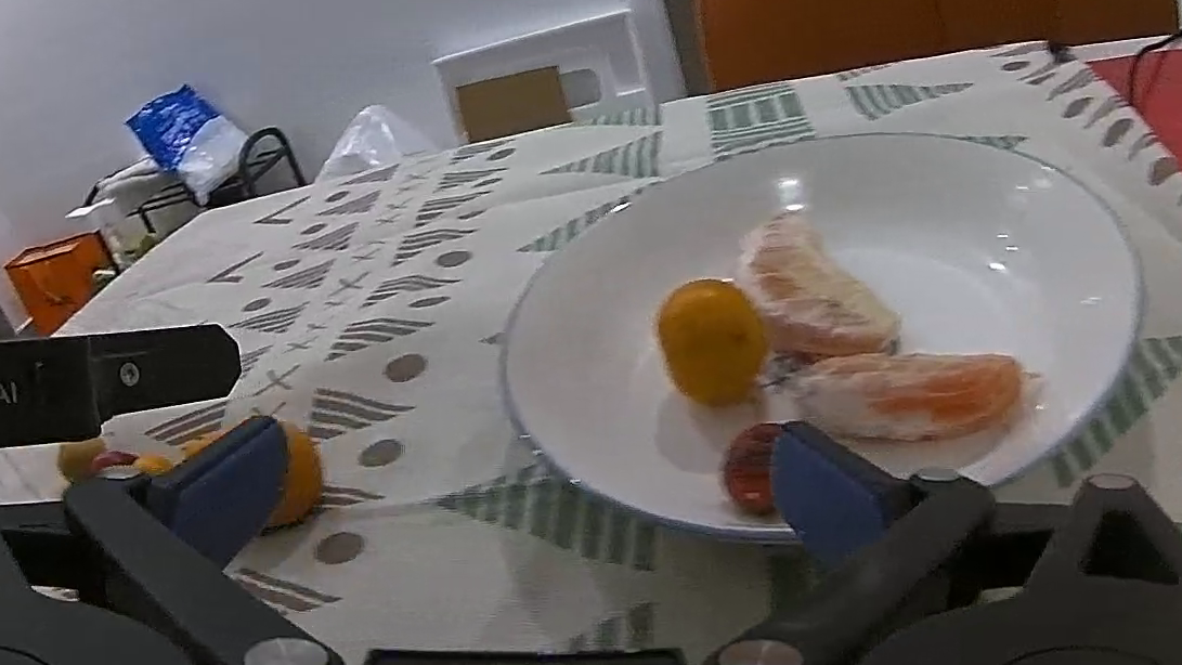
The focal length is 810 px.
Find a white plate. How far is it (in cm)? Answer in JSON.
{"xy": [992, 253], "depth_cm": 25.0}
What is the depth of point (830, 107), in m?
0.436
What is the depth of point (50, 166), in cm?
222.7
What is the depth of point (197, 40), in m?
1.918
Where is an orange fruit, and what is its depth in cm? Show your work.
Position in the image: (710, 327)
Opposite edges: (696, 281), (730, 403)
Apparent size = sqrt((730 - 696)^2 + (403 - 281)^2) = 127 px
True size: about 4.0 cm
Depth = focal length * true size / apparent size = 810 * 4.0 / 127 = 25.5 cm
